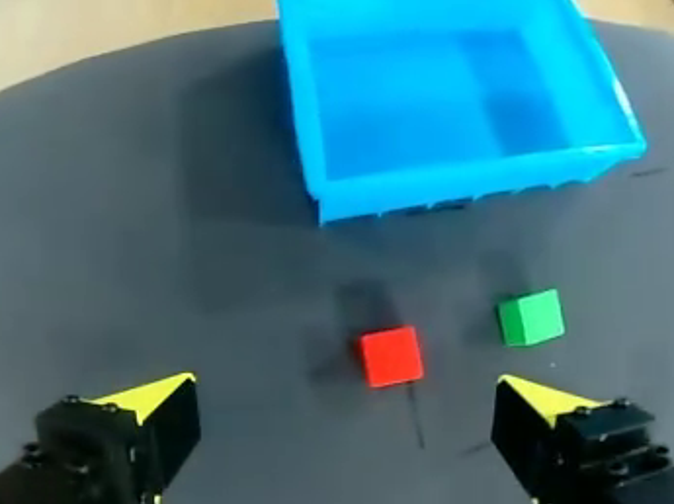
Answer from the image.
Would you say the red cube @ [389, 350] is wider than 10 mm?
yes
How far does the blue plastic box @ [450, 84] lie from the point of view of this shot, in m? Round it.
About 0.30 m from the camera.
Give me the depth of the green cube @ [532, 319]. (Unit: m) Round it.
That's 0.23 m.
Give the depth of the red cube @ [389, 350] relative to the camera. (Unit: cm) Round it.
22 cm.
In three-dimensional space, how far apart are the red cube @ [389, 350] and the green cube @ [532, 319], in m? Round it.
That's roughly 0.09 m.
